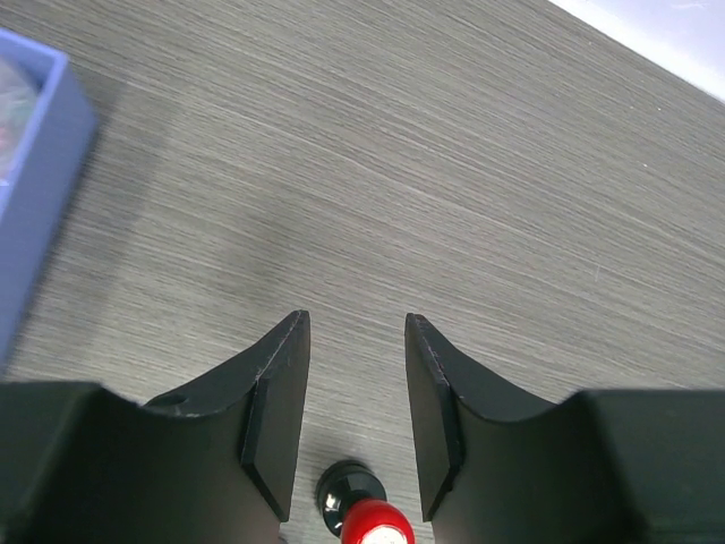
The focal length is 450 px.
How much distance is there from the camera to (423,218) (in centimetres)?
31.4

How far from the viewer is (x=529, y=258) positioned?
33.5 cm

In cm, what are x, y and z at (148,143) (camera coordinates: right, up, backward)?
(-13.1, 7.8, -26.9)

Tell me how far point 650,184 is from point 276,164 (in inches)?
12.39

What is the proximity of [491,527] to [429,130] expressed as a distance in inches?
11.70

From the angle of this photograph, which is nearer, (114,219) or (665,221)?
(114,219)

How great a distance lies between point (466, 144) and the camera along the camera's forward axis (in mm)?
330

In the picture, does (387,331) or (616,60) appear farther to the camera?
(616,60)

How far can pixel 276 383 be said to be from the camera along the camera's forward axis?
0.09m

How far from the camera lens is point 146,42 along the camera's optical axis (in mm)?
275

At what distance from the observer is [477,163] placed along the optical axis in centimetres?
33.1

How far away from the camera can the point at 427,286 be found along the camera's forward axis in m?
0.31

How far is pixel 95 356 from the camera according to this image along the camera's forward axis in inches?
9.80

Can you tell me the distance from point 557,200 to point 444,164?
0.10 m

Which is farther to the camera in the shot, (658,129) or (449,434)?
(658,129)

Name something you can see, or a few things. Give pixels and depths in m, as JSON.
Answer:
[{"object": "small red-capped bottle", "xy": [376, 527], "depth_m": 0.214}]

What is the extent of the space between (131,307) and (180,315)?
27mm

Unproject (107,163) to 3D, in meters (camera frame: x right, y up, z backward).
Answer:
(-0.153, 0.064, -0.261)
